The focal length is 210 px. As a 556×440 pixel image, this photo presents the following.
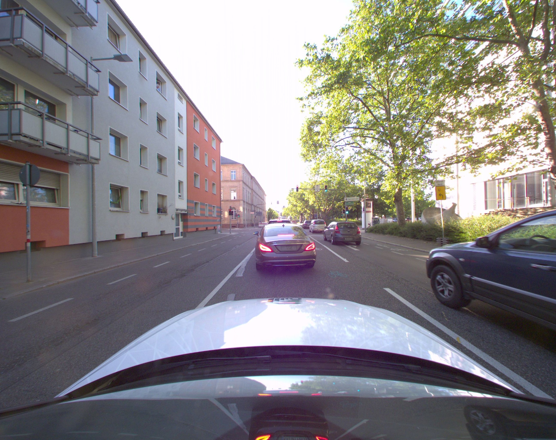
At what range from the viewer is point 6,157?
6399 mm

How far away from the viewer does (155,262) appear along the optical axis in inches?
330

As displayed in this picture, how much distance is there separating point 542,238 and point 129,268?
10.2 meters

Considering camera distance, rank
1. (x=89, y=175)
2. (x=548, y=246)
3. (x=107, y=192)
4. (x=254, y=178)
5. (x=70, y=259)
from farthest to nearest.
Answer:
(x=254, y=178), (x=107, y=192), (x=89, y=175), (x=70, y=259), (x=548, y=246)

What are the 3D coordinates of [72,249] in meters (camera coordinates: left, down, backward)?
(8.57, 1.26, -8.53)

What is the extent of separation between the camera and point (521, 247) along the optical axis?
2.85 meters

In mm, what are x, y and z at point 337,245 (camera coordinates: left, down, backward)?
(-3367, 1576, -12582)

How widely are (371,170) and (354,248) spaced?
441 inches

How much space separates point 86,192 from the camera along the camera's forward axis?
29.5 feet

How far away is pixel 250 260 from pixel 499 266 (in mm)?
6889

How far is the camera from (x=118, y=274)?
6.50m

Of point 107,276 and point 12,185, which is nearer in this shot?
point 107,276

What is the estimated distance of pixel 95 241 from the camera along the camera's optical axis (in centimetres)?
910

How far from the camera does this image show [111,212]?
405 inches

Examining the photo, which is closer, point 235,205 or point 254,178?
point 235,205

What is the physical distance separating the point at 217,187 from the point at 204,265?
20.7 m

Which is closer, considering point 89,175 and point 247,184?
point 89,175

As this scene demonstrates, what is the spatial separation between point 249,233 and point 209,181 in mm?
7593

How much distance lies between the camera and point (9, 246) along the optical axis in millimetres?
6433

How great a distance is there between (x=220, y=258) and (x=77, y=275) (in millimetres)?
4417

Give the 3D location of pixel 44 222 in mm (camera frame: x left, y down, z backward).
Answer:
(8449, 120, -7408)

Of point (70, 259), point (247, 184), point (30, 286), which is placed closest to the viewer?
point (30, 286)

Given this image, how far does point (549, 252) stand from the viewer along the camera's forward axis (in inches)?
99.3
